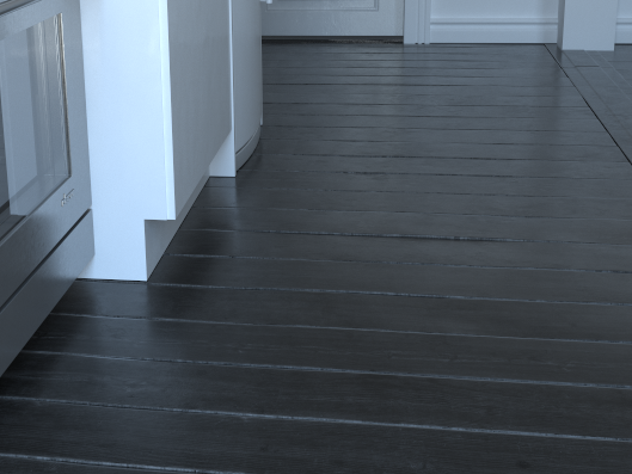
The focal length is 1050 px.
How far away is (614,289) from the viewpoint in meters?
2.27

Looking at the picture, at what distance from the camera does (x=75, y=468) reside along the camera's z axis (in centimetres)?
160

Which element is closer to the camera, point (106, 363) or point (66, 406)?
point (66, 406)

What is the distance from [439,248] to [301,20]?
2889 millimetres

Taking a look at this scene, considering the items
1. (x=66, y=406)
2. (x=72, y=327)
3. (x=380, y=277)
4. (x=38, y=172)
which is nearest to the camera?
(x=66, y=406)

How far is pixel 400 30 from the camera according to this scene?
5120mm

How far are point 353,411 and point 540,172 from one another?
1478mm

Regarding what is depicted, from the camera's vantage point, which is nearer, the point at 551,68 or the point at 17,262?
the point at 17,262

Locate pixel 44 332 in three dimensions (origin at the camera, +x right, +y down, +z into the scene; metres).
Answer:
(-0.53, 0.19, 2.04)

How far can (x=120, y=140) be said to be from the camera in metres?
2.18

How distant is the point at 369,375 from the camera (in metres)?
1.89

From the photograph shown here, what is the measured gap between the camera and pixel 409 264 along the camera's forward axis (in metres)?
2.39

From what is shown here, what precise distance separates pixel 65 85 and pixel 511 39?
3383 millimetres

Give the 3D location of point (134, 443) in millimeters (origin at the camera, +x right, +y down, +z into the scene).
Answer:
(-287, 325, 1669)

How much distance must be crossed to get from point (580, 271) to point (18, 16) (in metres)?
1.32

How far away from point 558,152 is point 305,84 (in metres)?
1.28

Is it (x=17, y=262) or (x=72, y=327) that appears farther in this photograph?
(x=72, y=327)

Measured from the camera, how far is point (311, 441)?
1689mm

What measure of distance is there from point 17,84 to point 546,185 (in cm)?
164

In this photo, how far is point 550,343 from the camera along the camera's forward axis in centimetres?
203

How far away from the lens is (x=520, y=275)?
2337 mm

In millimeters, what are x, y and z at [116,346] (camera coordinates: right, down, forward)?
(-377, 208, 1985)

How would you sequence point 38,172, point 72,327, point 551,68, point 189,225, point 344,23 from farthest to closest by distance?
point 344,23
point 551,68
point 189,225
point 72,327
point 38,172
